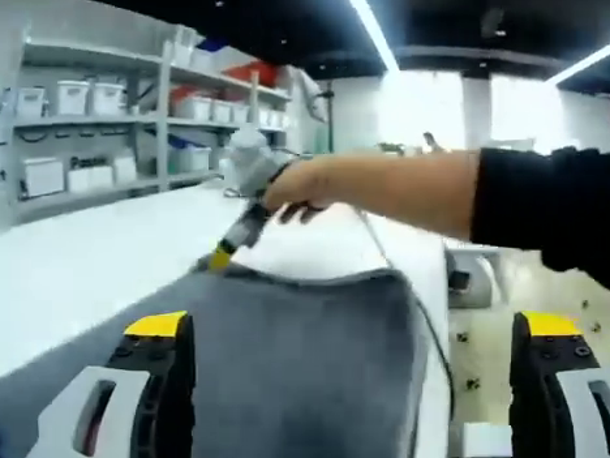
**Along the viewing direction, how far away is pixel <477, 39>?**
3.17 meters

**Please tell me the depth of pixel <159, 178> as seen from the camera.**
2.29 meters

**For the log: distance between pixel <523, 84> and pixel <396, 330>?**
6.44 meters

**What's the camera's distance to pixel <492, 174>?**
0.22 meters

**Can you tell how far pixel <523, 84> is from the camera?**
3.84 meters

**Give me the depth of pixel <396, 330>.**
0.26 meters

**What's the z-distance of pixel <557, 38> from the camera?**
2.16 meters

